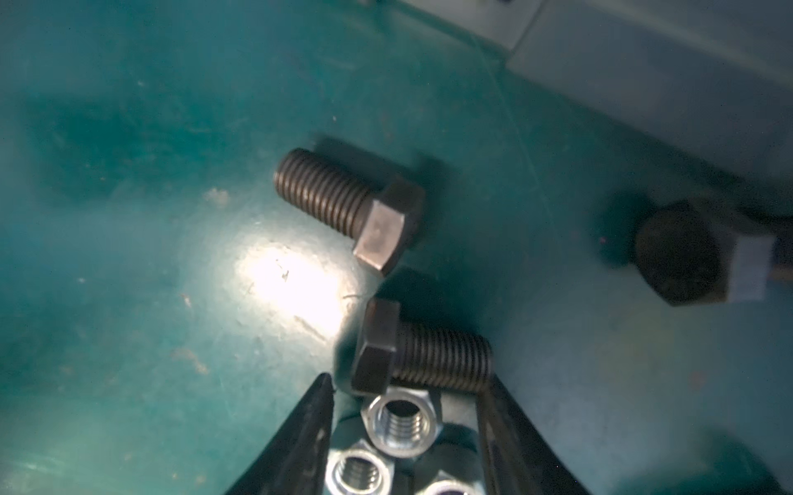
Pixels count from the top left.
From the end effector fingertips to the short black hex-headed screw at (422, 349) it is 26 millimetres.
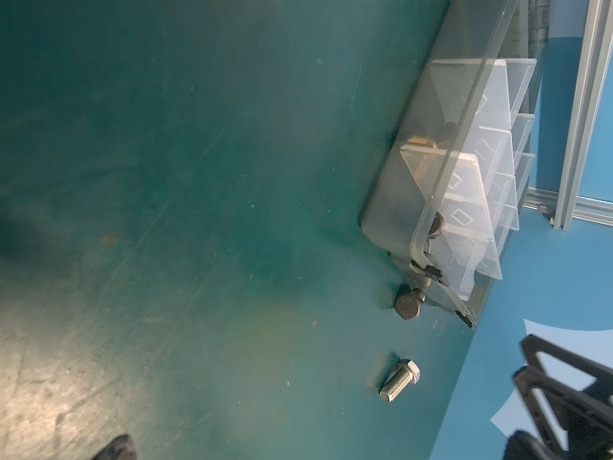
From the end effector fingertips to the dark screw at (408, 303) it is 258 millimetres.
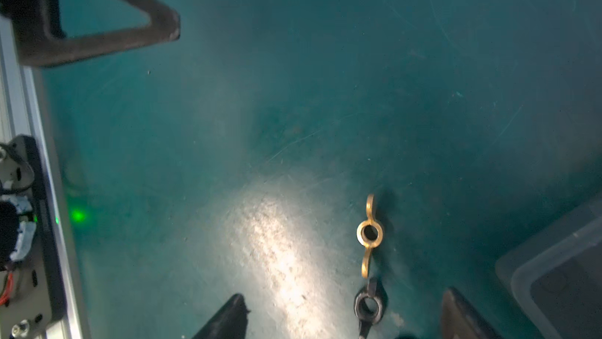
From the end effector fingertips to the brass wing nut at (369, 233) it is 82 millimetres.
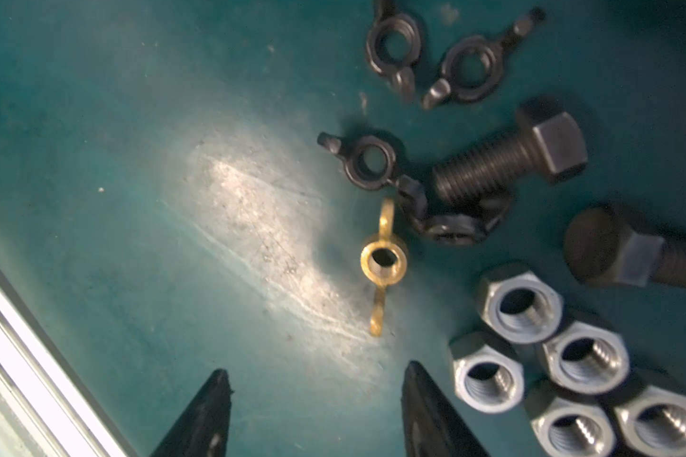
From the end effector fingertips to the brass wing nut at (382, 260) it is 57 millimetres.
